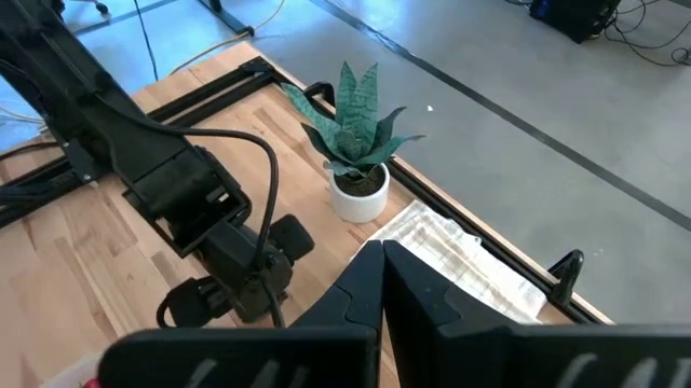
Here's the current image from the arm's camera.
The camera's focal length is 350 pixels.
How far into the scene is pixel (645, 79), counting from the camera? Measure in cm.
216.9 centimeters
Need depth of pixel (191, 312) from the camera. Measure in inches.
16.1 inches
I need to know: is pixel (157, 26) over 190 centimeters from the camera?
yes
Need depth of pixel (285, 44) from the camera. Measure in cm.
242.6 centimeters
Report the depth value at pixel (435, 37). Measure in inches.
96.7 inches
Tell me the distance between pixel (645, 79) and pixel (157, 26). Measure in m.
3.334 meters
